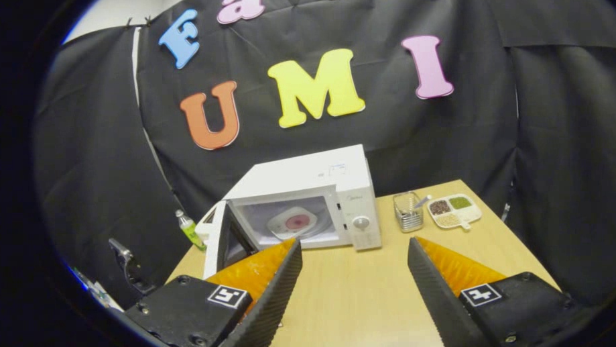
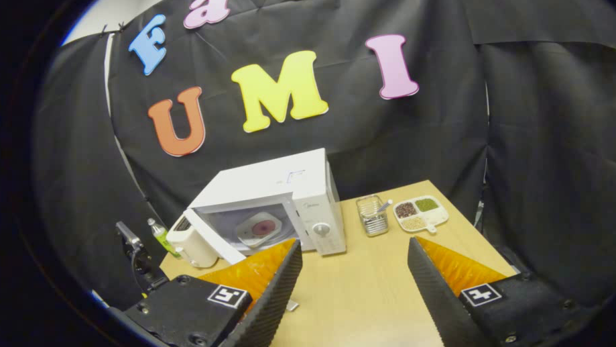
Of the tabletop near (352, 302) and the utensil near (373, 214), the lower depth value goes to the tabletop.
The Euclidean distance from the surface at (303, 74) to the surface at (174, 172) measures 80.3 centimetres.
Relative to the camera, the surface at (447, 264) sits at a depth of 9.0 centimetres.
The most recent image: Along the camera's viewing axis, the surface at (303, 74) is 74.5 centimetres out.
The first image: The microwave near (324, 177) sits 55.0 centimetres from the camera.
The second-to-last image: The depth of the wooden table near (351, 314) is 37.3 centimetres.
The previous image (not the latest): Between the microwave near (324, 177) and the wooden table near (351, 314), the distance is 39.3 centimetres.
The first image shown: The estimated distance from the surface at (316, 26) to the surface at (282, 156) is 64.1 centimetres.
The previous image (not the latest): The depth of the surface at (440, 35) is 54.4 centimetres.
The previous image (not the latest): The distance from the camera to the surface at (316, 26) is 65.9 centimetres.
